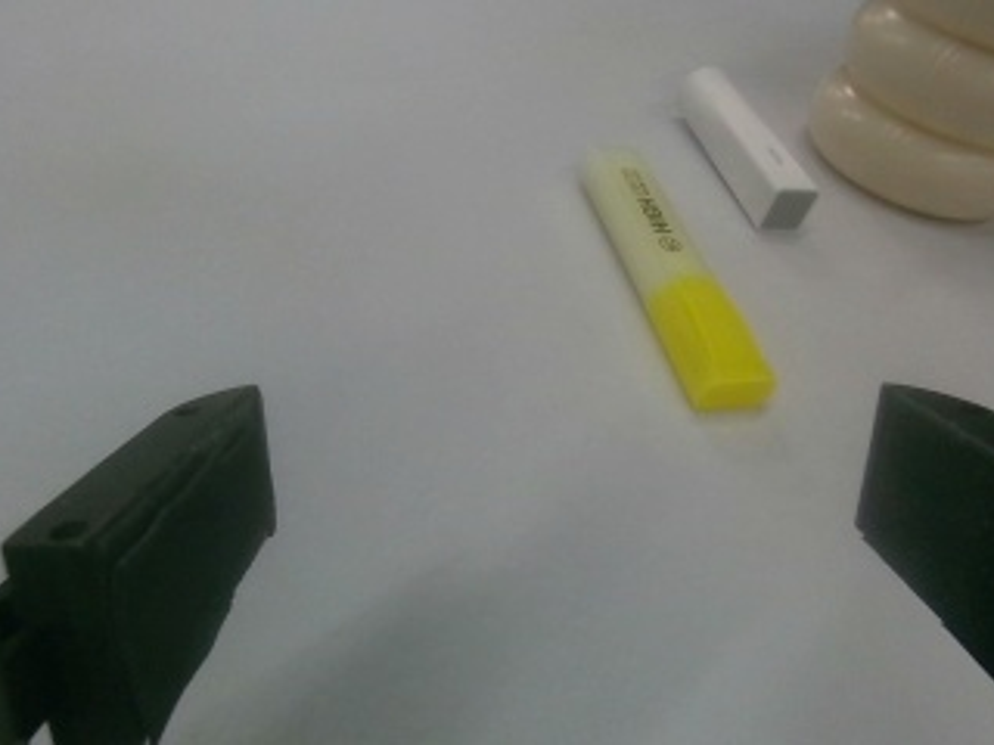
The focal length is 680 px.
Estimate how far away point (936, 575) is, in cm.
8.0
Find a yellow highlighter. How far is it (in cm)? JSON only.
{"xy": [725, 377], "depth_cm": 18.1}
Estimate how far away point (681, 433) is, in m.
0.18
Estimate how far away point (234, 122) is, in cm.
24.7
